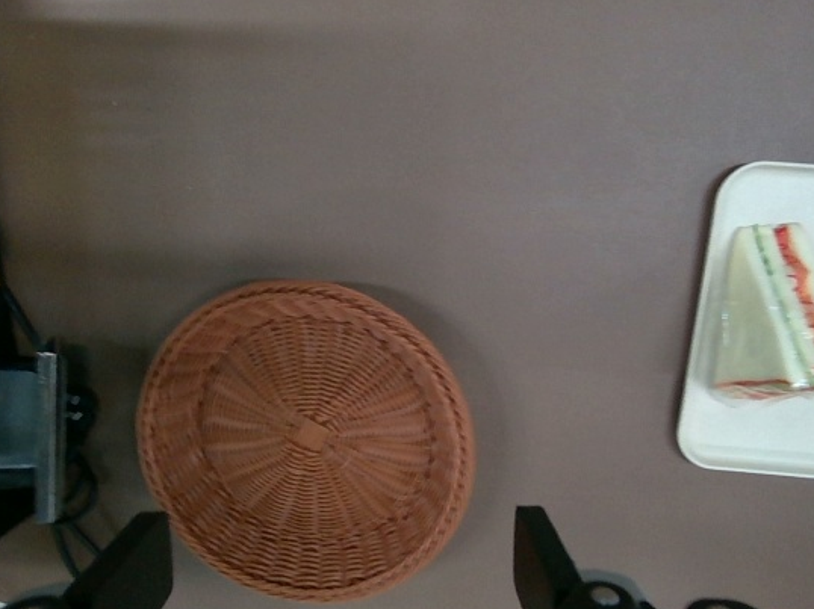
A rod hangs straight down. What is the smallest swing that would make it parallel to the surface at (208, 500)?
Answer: 31 degrees.
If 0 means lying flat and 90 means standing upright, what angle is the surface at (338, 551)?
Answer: 49 degrees.
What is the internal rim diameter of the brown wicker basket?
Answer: 27.3 centimeters.
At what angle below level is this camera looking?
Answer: 78 degrees.
